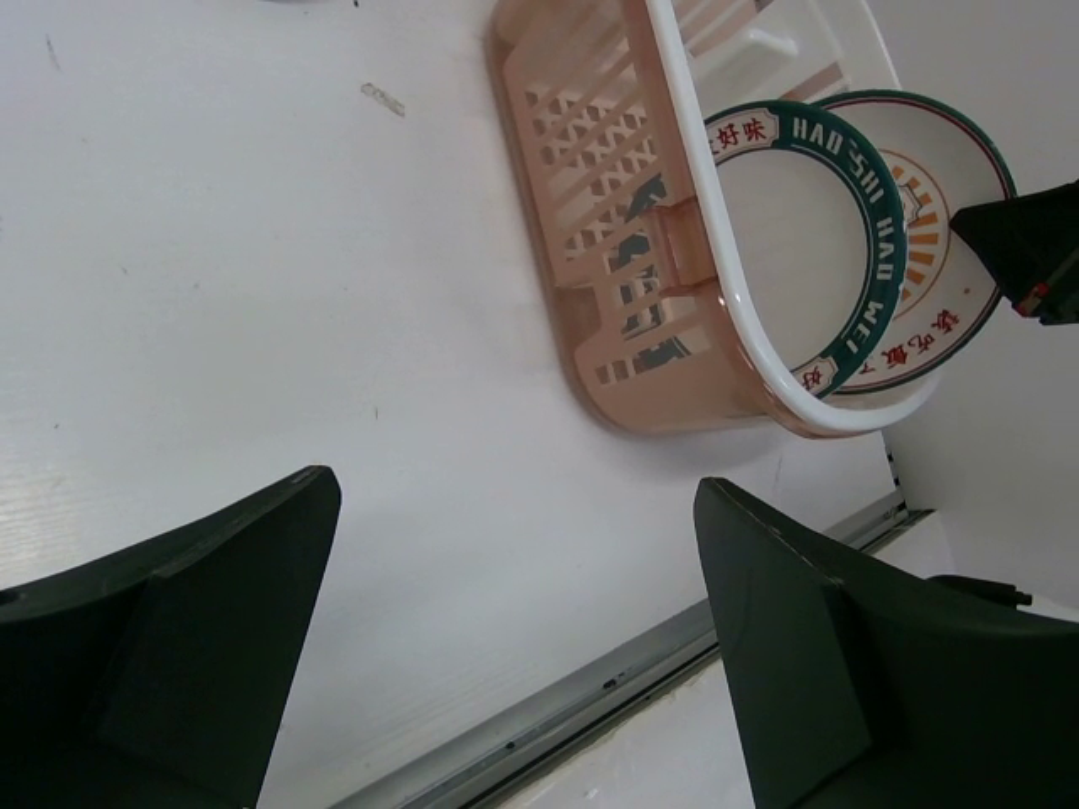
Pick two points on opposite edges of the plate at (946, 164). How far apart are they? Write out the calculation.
Real span ≈ 17.2 cm
Edges: (915, 95), (931, 369)
Apparent span = √((931 − 915)² + (369 − 95)²) = 274 px
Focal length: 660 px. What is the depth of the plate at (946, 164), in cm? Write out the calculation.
Distance = focal length × real span ÷ apparent span = 660 × 17.2 ÷ 274 = 41.4 cm
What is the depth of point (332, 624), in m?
0.331
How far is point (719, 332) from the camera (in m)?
0.334
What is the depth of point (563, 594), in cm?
42.5
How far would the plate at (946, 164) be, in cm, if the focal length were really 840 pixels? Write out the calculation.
Distance = focal length × real span ÷ apparent span = 840 × 17.2 ÷ 274 = 52.7 cm
